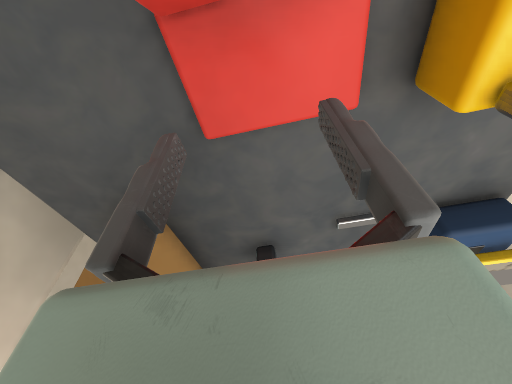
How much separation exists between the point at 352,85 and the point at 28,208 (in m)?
0.48

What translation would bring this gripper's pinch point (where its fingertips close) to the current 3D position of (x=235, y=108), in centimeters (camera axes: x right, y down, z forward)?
(-1.3, -3.4, 5.8)

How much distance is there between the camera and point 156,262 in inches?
10.55

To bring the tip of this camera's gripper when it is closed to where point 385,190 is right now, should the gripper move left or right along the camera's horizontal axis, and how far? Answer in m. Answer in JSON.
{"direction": "right", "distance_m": 0.045}

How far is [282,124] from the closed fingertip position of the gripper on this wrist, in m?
0.09

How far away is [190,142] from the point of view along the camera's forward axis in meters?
0.22

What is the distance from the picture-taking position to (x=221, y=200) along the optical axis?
28.2cm

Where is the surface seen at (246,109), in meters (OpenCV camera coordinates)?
(-0.008, -0.070, 0.189)

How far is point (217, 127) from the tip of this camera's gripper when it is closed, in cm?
7.8

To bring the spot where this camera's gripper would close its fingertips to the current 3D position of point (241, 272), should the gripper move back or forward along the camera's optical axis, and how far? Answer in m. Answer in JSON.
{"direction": "back", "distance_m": 0.087}

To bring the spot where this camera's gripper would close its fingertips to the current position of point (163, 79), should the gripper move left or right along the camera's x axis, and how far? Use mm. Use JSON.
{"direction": "left", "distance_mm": 70}

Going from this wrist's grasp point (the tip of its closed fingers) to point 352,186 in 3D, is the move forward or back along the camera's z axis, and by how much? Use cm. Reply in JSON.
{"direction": "back", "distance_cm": 4.0}

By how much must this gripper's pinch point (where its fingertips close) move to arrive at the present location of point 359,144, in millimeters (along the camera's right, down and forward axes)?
(44, 18, -44)

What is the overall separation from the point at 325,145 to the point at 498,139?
0.605 ft

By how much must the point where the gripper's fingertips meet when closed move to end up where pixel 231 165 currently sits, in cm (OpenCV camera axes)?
(-2.2, 0.8, 11.5)

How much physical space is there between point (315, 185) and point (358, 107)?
99mm

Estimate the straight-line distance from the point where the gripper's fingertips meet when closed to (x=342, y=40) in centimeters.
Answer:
10.0

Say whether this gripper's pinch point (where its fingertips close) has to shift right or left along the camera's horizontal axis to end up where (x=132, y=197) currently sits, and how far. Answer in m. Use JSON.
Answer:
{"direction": "left", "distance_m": 0.046}

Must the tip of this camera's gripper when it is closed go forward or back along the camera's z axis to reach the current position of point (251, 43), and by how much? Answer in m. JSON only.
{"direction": "forward", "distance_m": 0.026}

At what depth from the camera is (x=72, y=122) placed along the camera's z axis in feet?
0.66
